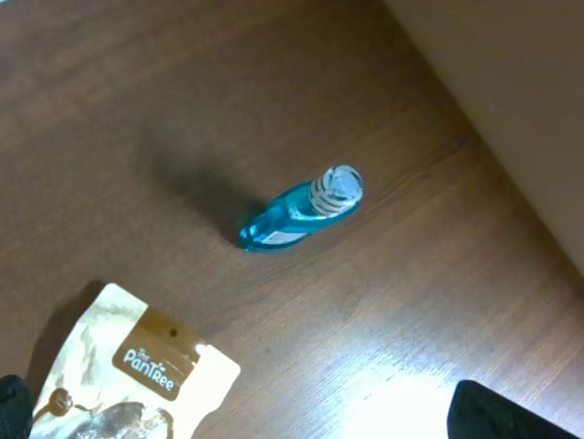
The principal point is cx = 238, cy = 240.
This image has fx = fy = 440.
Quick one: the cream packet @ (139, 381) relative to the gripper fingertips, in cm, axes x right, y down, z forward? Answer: (-8.8, 9.0, 29.2)
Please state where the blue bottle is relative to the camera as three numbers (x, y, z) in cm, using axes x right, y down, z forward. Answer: (6.2, -3.0, 32.8)
